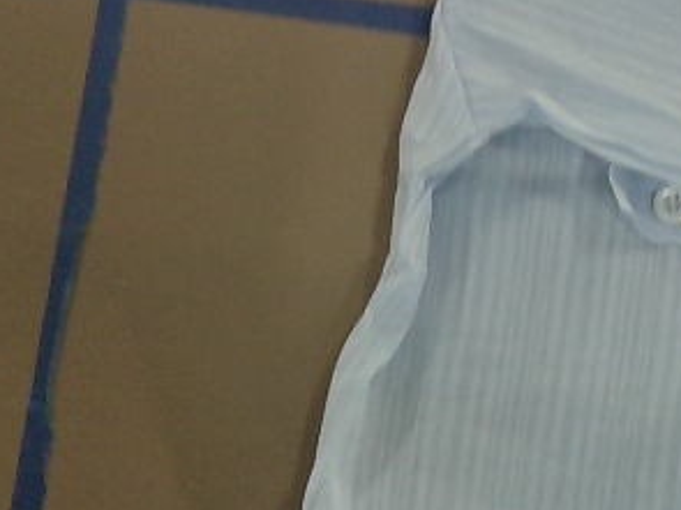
i need the depth for the point at 310,42
Tell me briefly.
Maybe 0.352 m.
Estimate the true distance between the point at 287,51 and the point at 255,72. Tell me briefly.
roughly 0.012 m
Find the distance between the point at 84,485 and the camera. Tell me briefly.
Estimated at 0.334 m.
